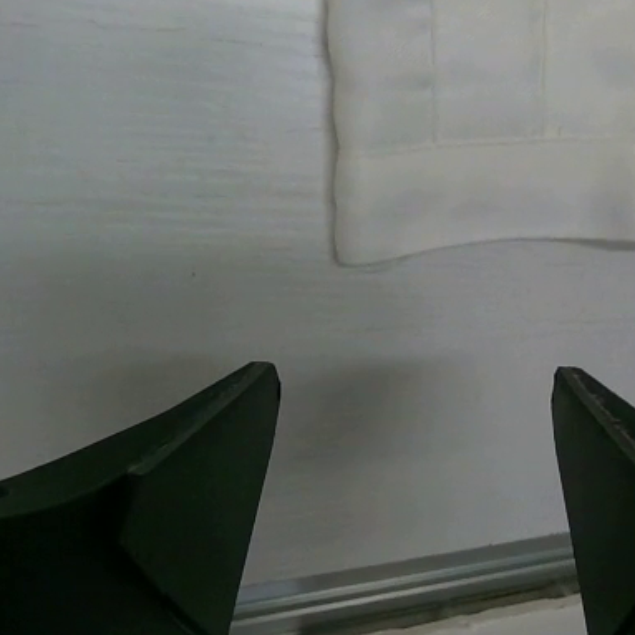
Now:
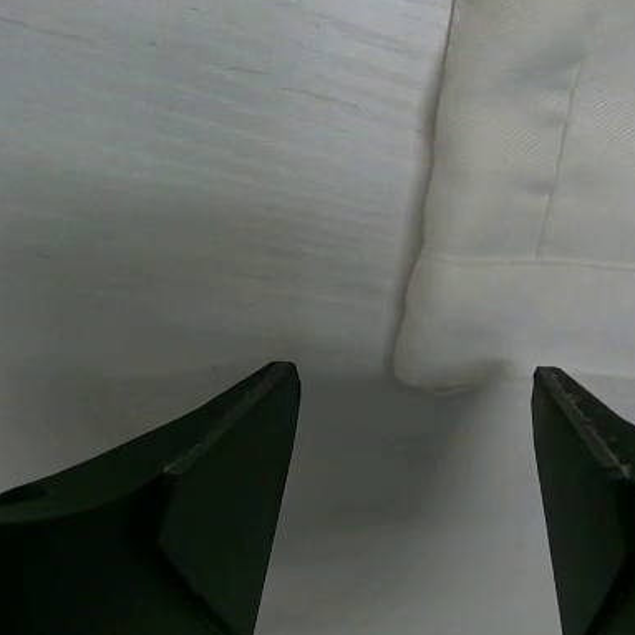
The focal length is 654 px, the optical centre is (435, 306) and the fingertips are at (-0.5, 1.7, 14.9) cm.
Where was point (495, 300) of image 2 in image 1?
[408, 185]
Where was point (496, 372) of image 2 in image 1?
[424, 246]
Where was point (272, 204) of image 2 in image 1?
[212, 135]
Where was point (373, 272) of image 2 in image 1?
[305, 179]
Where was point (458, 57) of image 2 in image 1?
out of view
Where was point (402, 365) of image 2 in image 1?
[343, 252]
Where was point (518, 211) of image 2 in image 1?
[409, 107]
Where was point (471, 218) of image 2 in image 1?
[372, 119]
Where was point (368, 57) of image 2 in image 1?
[263, 2]
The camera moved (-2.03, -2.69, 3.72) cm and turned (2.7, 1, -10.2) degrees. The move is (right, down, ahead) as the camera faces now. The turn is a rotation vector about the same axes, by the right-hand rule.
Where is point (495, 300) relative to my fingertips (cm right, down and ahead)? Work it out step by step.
Match in image 1: (408, 185)
Lens distortion: small
Corrected for the turn = (408, 185) rotated by (-2.7, -1, 10.2) degrees = (416, 213)
Parallax in y = 213 - 300 = -87 px
Pixels from centre = 213 - 306 = -93 px
Depth = (focal length * move down - pixels from centre * move ahead) / parallax = (654 * (-2.69) - (-93) * 3.72) / (-87) = (-1759.26 - (-345.96)) / (-87) = -1413.3 / (-87) = 16.2 cm
Right of the camera = (x - centre x) * depth / focal length = (495 - 435) * 16.2 / 654 = 1.5 cm
Down from the camera = (y - centre y) * depth / focal length = (300 - 306) * 16.2 / 654 = -0.1 cm
From the fingertips = (right, down, depth) - fingertips = (1.5, -0.1, 16.2) - (-0.5, 1.7, 14.9) = (2.0, -1.8, 1.3) cm
If I closed now, would that point be between the fingertips? no
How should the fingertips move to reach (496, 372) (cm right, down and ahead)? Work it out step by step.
Match in image 1: (424, 246)
Lens distortion: small
Corrected for the turn = (424, 246) rotated by (-2.7, -1, 10.2) degrees = (421, 275)
Parallax in y = 275 - 372 = -97 px
Pixels from centre = 275 - 306 = -31 px
Depth = (focal length * move down - pixels from centre * move ahead) / parallax = (654 * (-2.69) - (-31) * 3.72) / (-97) = (-1759.26 - (-115.32)) / (-97) = -1643.94 / (-97) = 16.9 cm
Right of the camera = (x - centre x) * depth / focal length = (496 - 435) * 16.9 / 654 = 1.6 cm
Down from the camera = (y - centre y) * depth / focal length = (372 - 306) * 16.9 / 654 = 1.7 cm
From the fingertips = (right, down, depth) - fingertips = (1.6, 1.7, 16.9) - (-0.5, 1.7, 14.9) = (2.1, 0.0, 2.0) cm
If I closed now, would that point be between the fingertips? maybe
